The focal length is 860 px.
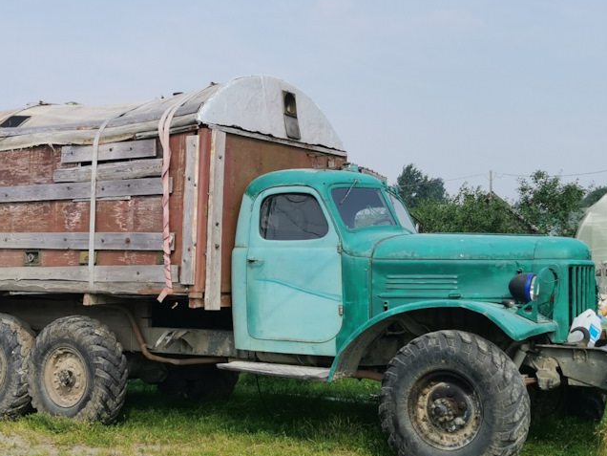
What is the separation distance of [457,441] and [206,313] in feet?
11.6

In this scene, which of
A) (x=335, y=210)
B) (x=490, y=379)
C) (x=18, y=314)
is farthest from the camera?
(x=18, y=314)

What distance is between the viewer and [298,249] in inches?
319

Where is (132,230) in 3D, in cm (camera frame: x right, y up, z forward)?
(-175, -3, 868)

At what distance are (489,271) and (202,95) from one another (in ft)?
11.0

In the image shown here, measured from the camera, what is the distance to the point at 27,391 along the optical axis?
9307mm

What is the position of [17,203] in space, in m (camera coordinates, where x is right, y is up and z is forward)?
(-3.20, 0.28, 9.43)

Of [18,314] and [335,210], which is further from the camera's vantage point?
[18,314]

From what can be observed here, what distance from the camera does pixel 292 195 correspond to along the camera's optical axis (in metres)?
8.30

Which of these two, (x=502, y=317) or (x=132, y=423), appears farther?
(x=132, y=423)

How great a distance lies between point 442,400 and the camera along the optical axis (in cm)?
703

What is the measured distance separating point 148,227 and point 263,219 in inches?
47.3

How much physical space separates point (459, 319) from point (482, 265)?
1.90ft

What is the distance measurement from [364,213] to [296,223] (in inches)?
27.0

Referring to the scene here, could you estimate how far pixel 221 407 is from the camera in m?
10.1

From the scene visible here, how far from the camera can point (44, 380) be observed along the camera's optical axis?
9094mm

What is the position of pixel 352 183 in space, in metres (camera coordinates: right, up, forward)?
(0.48, 0.44, 8.47)

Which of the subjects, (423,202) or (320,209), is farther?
(423,202)

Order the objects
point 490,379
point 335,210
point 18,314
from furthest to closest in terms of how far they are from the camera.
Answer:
point 18,314
point 335,210
point 490,379

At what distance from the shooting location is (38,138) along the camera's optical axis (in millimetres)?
9352

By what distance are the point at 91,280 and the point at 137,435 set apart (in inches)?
66.0

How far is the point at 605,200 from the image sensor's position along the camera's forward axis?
20098mm

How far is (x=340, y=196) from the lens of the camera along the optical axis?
8.26m
